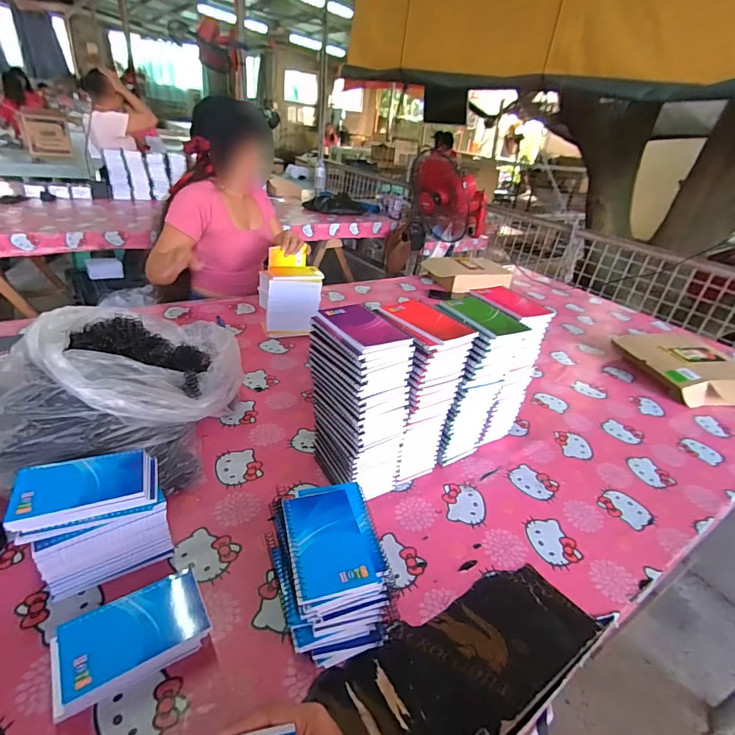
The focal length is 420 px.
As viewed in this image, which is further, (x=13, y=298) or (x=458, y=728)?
(x=13, y=298)

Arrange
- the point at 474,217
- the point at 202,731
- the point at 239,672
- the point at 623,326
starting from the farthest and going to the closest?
the point at 474,217, the point at 623,326, the point at 239,672, the point at 202,731

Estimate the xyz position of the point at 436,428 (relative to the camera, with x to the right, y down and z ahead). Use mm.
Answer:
(117, 105, 711)

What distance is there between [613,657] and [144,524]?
1.645m

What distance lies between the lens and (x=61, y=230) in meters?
1.968

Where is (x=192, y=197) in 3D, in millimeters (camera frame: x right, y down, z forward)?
(-515, -500, 1221)

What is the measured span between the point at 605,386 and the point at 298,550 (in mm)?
986

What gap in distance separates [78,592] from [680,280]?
81.06 inches

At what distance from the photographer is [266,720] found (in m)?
0.360

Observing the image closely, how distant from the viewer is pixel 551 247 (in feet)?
6.838

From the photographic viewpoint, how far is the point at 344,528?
0.498m

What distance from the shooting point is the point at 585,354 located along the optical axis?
1.281 metres

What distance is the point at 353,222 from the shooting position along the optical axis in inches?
107.65

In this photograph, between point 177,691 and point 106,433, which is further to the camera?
point 106,433

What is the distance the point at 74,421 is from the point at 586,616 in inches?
29.05

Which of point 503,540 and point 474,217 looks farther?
point 474,217

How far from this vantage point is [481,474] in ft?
2.535

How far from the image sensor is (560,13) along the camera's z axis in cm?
203.2

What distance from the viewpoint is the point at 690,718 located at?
4.467 feet

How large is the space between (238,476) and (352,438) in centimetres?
23.3

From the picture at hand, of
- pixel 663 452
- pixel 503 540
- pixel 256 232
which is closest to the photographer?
pixel 503 540

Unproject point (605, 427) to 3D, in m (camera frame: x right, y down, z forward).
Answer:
(0.559, 0.141, 0.976)

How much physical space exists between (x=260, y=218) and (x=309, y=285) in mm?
452
